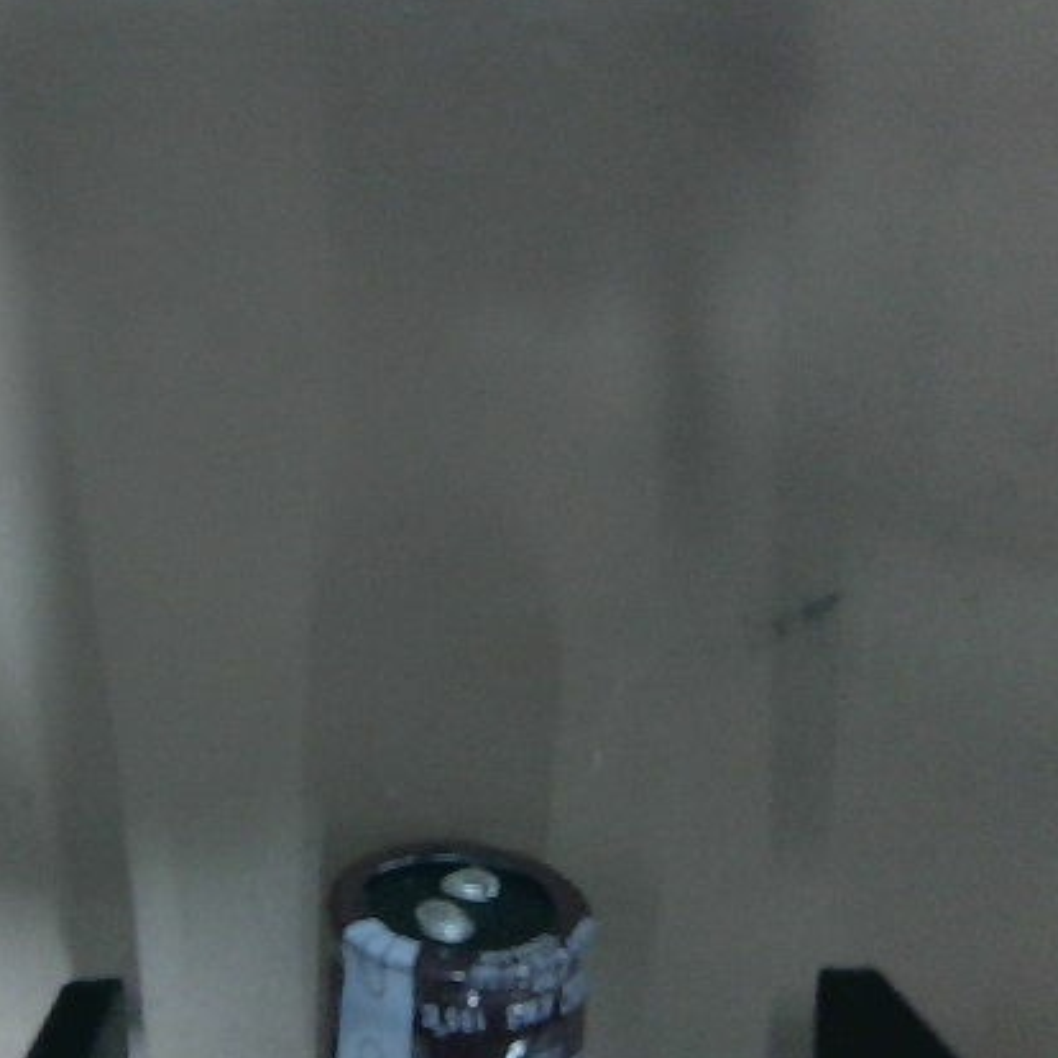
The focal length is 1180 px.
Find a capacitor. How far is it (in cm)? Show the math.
Position in the image: (461, 936)
Edges: (336, 1017), (583, 1017)
Size in pixels = 583 - 336 = 247 px
Actual size: about 2.8 cm
Depth = focal length * actual size / size in pixels = 1180 * 2.8 / 247 = 13.4 cm
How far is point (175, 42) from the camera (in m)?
0.13
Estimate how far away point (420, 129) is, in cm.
13.1
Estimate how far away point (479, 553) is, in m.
0.14
